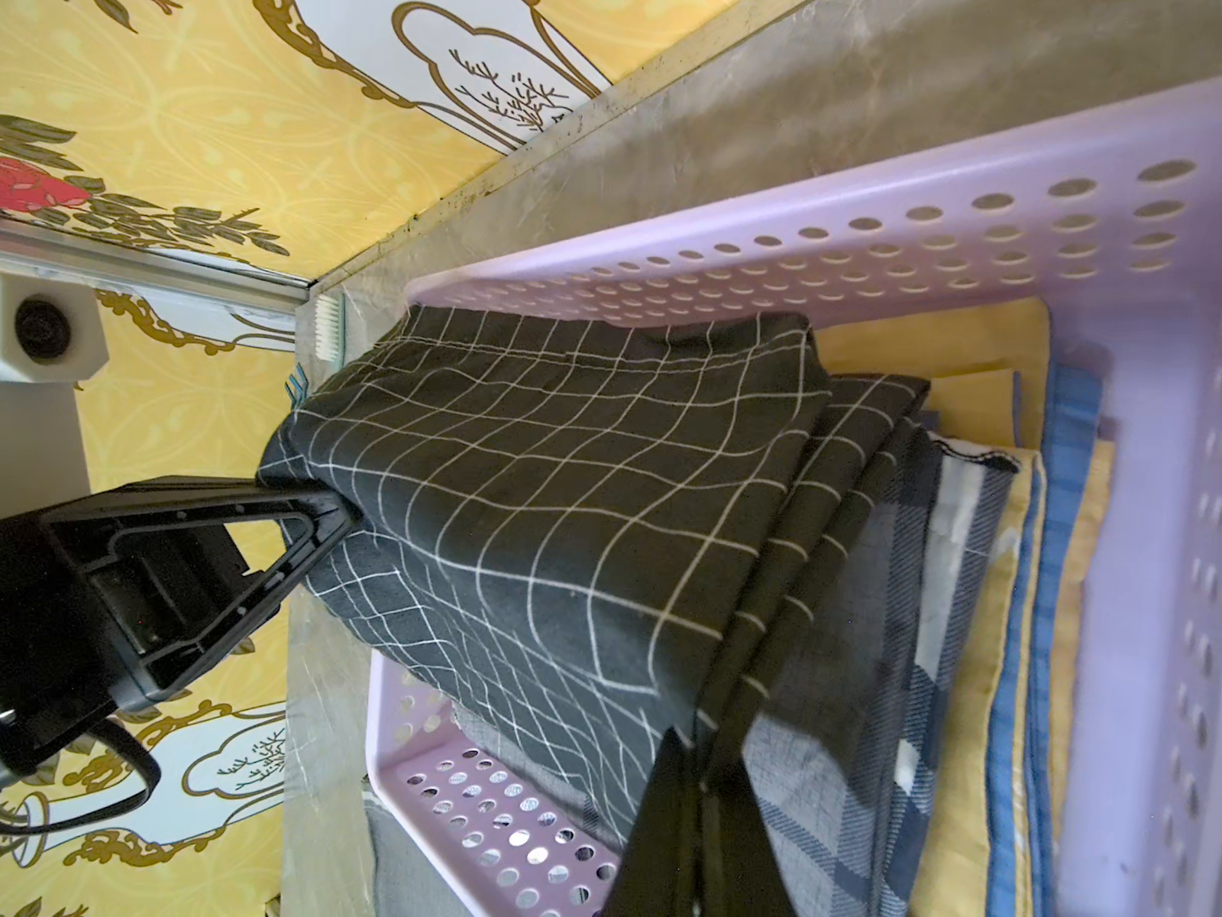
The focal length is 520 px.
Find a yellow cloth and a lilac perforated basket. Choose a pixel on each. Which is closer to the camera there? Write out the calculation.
Yellow cloth: at (1098, 479), depth ≈ 15.4 cm
Lilac perforated basket: at (1195, 215), depth ≈ 10.7 cm
Depths: 10.7 < 15.4
Closer: lilac perforated basket
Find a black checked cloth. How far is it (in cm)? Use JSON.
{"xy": [615, 491], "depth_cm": 12.8}
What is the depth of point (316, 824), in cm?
55.9
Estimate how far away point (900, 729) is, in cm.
15.2
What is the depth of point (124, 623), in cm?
17.3
